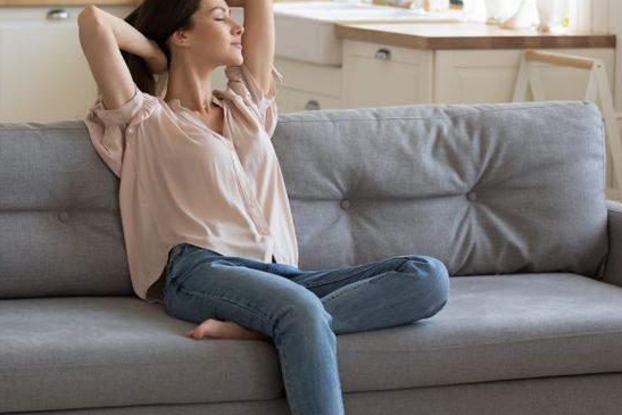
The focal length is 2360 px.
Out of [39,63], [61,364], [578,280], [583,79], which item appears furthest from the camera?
[39,63]

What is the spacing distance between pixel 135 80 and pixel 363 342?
0.99 m

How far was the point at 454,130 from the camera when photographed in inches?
201

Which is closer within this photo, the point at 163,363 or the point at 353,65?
the point at 163,363

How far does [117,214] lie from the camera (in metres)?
4.69

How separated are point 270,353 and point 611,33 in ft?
9.70

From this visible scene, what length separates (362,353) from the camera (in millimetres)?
4165

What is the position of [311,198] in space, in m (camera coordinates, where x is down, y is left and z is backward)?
(-0.02, 0.00, -4.90)

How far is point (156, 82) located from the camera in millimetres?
5001

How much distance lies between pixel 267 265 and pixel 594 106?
1.13m

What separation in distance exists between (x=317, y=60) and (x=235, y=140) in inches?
122

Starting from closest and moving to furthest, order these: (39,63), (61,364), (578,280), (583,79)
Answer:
(61,364), (578,280), (583,79), (39,63)

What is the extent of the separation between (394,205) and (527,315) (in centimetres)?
68

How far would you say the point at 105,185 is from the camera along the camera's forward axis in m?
4.68

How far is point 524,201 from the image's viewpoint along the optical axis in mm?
5086

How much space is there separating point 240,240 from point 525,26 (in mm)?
2925

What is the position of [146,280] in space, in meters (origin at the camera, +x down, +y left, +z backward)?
(0.14, 0.32, -4.58)

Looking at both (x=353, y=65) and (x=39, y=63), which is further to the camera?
(x=39, y=63)

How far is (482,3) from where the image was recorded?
7.78 m

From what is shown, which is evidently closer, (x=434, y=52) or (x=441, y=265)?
(x=441, y=265)

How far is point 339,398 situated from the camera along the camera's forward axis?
13.2ft

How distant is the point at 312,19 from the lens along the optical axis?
7784 millimetres

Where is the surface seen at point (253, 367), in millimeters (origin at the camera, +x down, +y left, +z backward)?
(278, 100, -4085)
